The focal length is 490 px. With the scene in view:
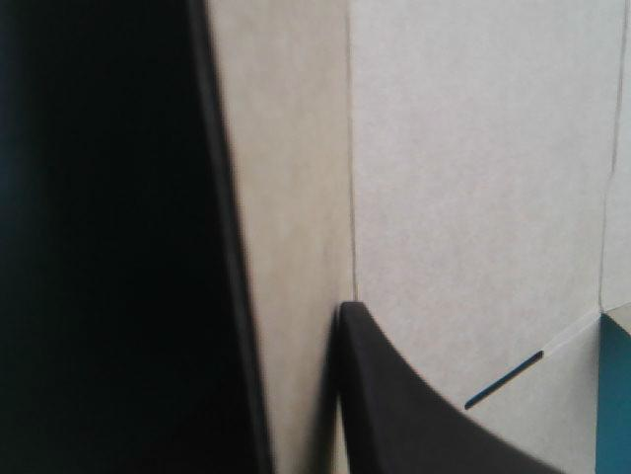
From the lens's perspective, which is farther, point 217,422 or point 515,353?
point 515,353

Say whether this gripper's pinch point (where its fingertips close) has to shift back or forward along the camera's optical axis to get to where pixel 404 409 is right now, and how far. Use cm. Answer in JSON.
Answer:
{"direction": "back", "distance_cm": 4.7}

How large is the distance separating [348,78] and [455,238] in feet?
0.251

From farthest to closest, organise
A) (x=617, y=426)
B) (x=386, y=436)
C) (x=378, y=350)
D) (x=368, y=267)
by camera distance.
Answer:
(x=617, y=426), (x=368, y=267), (x=378, y=350), (x=386, y=436)

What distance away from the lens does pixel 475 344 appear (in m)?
0.199

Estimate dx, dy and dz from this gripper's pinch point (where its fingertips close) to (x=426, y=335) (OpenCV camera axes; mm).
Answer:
(40, 13, 58)

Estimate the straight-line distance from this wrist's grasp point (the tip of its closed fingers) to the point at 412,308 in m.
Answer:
0.061

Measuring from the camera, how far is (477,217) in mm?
185

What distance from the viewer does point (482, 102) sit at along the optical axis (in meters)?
0.173

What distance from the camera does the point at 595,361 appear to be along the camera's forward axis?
27.6cm

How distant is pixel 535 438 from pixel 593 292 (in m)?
0.080

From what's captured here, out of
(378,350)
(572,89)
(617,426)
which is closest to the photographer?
(378,350)

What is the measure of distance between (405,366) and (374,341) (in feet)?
0.036

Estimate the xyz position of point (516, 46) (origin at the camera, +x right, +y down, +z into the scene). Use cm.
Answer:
(7.4, -6.0, 17.9)

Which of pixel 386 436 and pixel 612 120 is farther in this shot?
pixel 612 120

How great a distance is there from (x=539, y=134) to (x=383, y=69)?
0.304 ft

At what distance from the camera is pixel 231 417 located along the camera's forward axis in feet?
0.237

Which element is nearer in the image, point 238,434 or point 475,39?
point 238,434

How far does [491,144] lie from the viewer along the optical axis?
0.181 metres

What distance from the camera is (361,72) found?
0.138 m

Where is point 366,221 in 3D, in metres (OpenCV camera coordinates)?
(0.017, 0.003, 0.150)

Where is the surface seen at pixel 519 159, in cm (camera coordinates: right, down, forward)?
(8.2, -2.1, 19.4)

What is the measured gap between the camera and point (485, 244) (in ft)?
0.626

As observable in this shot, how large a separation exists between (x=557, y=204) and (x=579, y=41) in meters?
0.069

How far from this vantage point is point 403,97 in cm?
14.9

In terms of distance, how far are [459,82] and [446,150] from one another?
0.90 inches

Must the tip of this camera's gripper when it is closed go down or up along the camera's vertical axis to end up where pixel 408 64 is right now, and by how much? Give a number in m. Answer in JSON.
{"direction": "up", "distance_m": 0.076}
